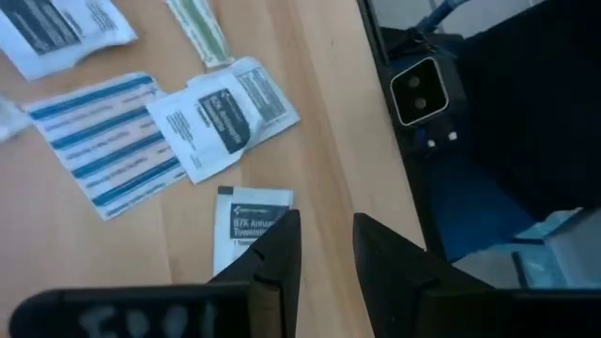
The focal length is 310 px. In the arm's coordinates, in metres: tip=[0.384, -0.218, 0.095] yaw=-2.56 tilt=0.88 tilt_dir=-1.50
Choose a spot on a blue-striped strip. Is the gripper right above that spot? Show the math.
Blue-striped strip: at (49, 112)
Going straight down, the gripper lands at: (252, 250)
Error right in the picture ≈ -0.107 m
Error up in the picture ≈ 0.056 m
Picture right, in the arm's axes = (cos(yaw), sin(yaw)) = (cos(-2.56), sin(-2.56)) = (-0.836, -0.549)
Picture up, in the arm's axes = (-sin(yaw), cos(yaw)) = (0.549, -0.836)
Move = error right · picture right + error up · picture up = -0.107 · (-0.836, -0.549) + 0.056 · (0.549, -0.836) = (0.120, 0.012) m
Goal = tip + move = (0.384, -0.218) + (0.120, 0.012) = (0.504, -0.206) m
Distance to move = √(0.120² + 0.012²) = 0.121 m
Lined up (within 0.02 m)? 0.121 ≥ 0.02, so no
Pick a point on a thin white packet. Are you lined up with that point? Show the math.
Thin white packet: at (54, 29)
Going straight down, the gripper lands at: (252, 250)
Error right in the picture ≈ -0.114 m
Error up in the picture ≈ 0.099 m
Picture right, in the arm's axes = (cos(yaw), sin(yaw)) = (cos(-2.56), sin(-2.56)) = (-0.836, -0.549)
Picture up, in the arm's axes = (-sin(yaw), cos(yaw)) = (0.549, -0.836)
Move = error right · picture right + error up · picture up = -0.114 · (-0.836, -0.549) + 0.099 · (0.549, -0.836) = (0.150, -0.020) m
Goal = tip + move = (0.384, -0.218) + (0.150, -0.020) = (0.534, -0.238) m
Distance to move = √(0.150² + (-0.020)²) = 0.151 m
Lined up (within 0.02 m)? 0.151 ≥ 0.02, so no
